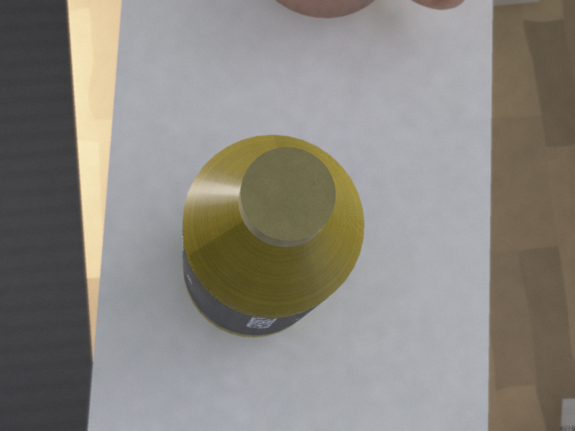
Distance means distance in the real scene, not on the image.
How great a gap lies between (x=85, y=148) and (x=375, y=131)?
72.4cm

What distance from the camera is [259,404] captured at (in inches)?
19.53

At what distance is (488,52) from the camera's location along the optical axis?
53.8cm

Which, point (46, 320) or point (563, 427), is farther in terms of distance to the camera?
point (46, 320)

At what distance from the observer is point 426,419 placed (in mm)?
502

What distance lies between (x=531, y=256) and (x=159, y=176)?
791 mm

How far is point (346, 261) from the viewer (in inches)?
14.92

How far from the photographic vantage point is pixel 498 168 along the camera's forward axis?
48.71 inches

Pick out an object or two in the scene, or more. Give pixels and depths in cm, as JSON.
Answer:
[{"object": "bottle", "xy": [269, 233], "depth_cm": 33.1}]

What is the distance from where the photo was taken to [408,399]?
503mm

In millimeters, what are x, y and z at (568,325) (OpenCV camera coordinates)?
(319, 125, 1211)

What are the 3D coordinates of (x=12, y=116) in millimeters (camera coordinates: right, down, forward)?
(-495, -178, 1916)

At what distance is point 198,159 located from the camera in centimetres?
51.4

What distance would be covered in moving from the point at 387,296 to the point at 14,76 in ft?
5.07

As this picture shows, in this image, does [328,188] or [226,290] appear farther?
[226,290]

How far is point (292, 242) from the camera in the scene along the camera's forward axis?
0.34m

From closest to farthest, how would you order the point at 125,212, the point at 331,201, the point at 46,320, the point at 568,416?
1. the point at 331,201
2. the point at 125,212
3. the point at 568,416
4. the point at 46,320

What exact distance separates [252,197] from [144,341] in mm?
185
